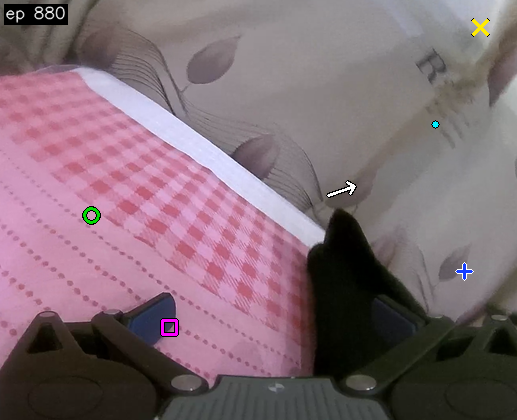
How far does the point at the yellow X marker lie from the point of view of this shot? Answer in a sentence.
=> It's about 273 mm away.
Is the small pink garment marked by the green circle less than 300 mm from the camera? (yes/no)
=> yes
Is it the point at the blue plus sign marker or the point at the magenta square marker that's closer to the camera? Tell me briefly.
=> The point at the magenta square marker, it seems.
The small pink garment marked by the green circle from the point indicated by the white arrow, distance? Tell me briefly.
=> roughly 322 mm
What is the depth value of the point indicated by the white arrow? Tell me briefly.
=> Close to 383 mm.
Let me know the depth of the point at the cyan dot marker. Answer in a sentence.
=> It's about 312 mm away.
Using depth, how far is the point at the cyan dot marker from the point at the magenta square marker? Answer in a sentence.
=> It's about 362 mm.
